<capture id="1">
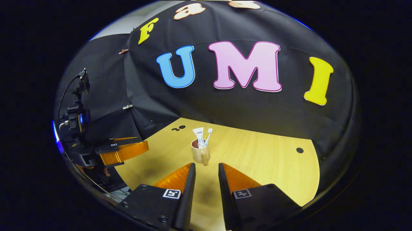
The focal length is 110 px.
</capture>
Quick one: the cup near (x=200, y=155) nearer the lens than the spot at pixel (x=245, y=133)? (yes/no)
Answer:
yes
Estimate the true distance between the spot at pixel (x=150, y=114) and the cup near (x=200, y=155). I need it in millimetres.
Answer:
750 mm
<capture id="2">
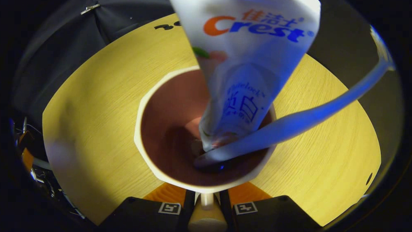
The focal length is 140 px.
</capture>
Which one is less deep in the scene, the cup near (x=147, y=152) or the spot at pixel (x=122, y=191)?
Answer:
the cup near (x=147, y=152)
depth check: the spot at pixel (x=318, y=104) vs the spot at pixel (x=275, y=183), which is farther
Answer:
the spot at pixel (x=318, y=104)
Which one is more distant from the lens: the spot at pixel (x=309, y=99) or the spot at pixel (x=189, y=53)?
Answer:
the spot at pixel (x=189, y=53)
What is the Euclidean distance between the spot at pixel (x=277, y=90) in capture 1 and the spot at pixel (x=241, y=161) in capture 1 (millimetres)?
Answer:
443 mm
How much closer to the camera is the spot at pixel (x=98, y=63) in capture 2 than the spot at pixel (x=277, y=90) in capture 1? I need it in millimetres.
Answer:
164 mm
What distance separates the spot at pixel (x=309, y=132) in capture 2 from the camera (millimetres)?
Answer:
158 mm
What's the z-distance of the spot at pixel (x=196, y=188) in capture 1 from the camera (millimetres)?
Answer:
322 mm
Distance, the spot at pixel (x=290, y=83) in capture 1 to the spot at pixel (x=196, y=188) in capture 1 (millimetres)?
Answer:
688 mm
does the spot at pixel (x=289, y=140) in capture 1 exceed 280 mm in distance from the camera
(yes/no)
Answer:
yes
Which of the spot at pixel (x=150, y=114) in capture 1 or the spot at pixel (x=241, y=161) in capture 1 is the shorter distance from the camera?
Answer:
the spot at pixel (x=241, y=161) in capture 1
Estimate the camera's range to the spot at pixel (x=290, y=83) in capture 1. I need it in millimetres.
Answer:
354 mm
